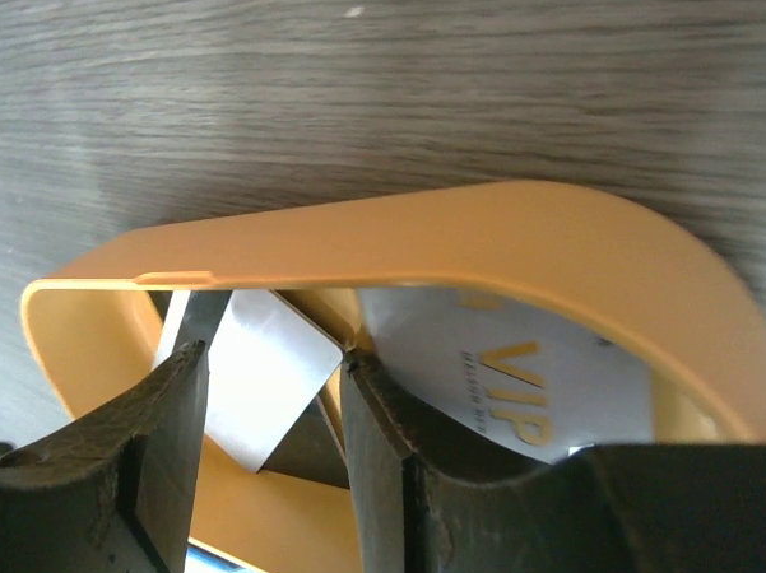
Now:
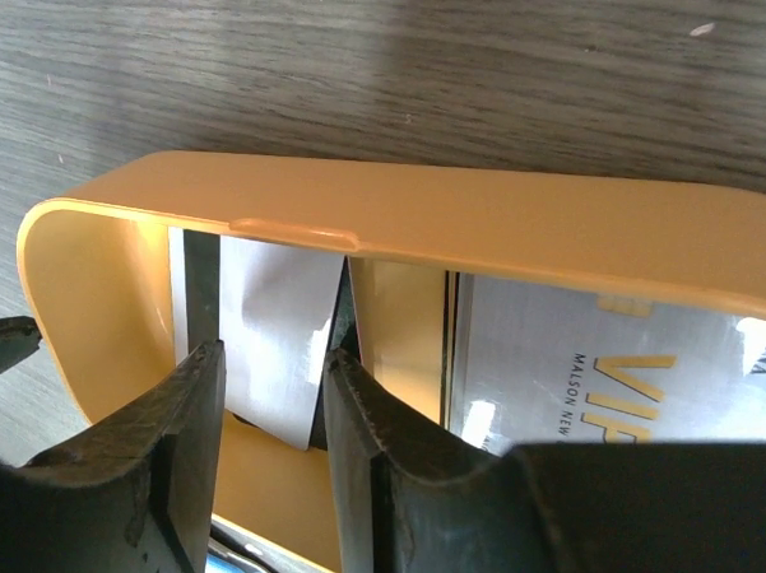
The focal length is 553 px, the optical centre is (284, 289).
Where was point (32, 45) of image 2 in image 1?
out of view
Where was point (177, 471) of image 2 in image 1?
on the gripper
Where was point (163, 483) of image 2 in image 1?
on the gripper
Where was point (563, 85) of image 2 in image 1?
[296, 73]
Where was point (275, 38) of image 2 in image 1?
[120, 75]
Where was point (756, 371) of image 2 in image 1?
moved
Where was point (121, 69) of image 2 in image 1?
[38, 118]
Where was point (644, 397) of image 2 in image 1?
moved
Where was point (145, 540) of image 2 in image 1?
on the gripper
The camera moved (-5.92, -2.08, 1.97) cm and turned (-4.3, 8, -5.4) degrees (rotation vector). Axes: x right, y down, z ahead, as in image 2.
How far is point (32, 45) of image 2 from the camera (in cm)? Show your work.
Same point in image 1: out of view, so can't triangulate
Depth by eye ~ 16.7 cm
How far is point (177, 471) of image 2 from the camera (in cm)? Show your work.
Same point in image 1: it moves with the camera, so can't triangulate
Depth by eye ~ 8.5 cm
